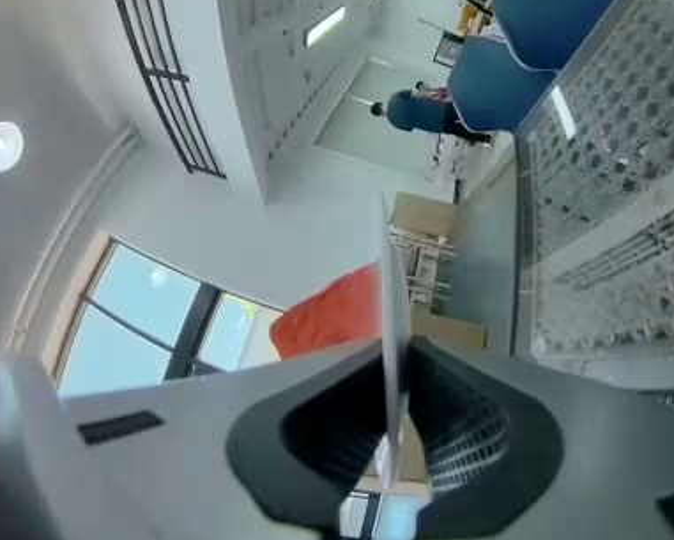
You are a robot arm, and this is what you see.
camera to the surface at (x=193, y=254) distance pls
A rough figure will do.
3.4 metres

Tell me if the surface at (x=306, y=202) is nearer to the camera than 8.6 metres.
Yes

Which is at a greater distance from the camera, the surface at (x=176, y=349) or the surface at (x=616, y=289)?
The surface at (x=176, y=349)

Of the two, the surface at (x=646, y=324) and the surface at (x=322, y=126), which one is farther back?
The surface at (x=322, y=126)

